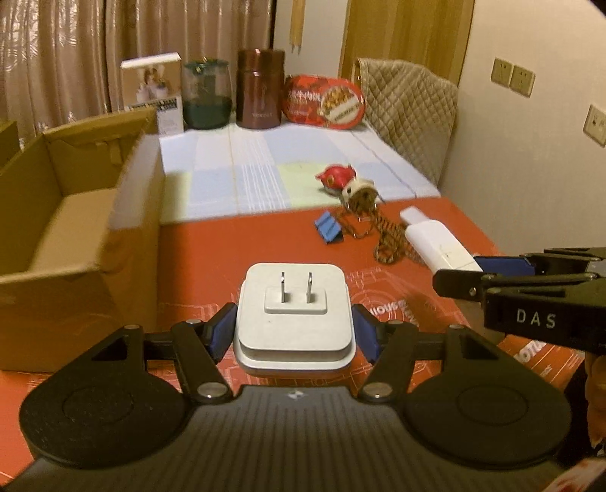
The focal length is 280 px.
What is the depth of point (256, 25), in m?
1.165
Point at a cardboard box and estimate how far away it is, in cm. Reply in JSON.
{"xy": [75, 234], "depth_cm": 31.2}
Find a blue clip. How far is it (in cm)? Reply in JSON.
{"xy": [328, 227], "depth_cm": 35.8}
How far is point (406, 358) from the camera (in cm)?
7.0
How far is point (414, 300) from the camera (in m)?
0.291
